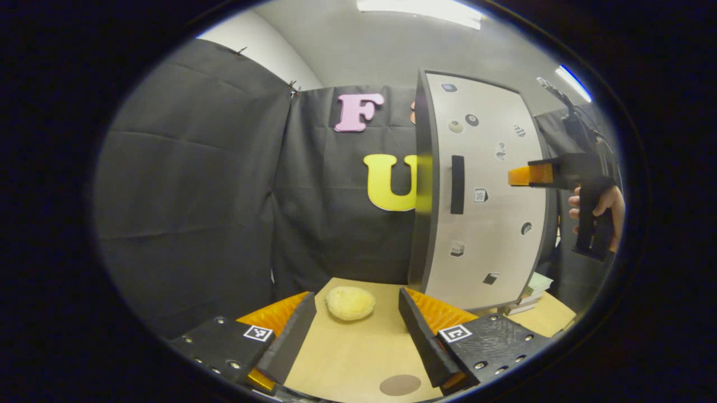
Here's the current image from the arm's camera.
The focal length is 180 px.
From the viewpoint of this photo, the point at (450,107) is 39.3 centimetres away.
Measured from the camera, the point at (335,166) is 92.4 centimetres away.
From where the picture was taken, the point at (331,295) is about 57.9 centimetres away.
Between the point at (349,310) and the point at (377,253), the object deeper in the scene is the point at (377,253).
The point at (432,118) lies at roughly 41.3 centimetres from the camera.
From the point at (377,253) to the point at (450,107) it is 79.3 centimetres.
